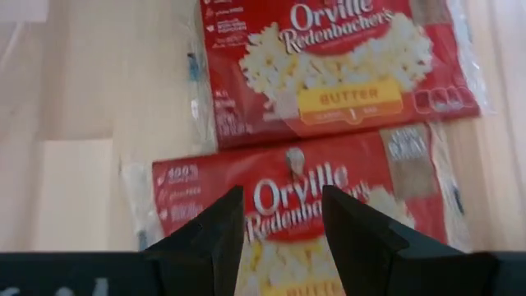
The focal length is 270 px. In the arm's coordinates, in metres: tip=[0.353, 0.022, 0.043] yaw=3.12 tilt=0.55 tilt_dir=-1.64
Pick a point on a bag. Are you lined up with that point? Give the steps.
Bag: pixel (304, 201)
Where the gripper would land: (276, 197)
Gap right in the image ≈ 0.017 m
Gap up in the image ≈ -0.003 m
Image right, in the arm's axes = (cos(yaw), sin(yaw)) = (cos(3.12), sin(3.12)) = (-1.000, 0.022)
Image up, in the arm's axes = (-sin(yaw), cos(yaw)) = (-0.022, -1.000)
Move = gap right × image right + gap up × image up = 0.017 × (-1.000, 0.022) + (-0.003) × (-0.022, -1.000) = (-0.017, 0.003) m
Target = tip + move = (0.353, 0.022) + (-0.017, 0.003) = (0.336, 0.025) m
Distance to move = √((-0.017)² + 0.003²) = 0.017 m
Lined up (within 0.02 m)? 0.017 < 0.02, so yes
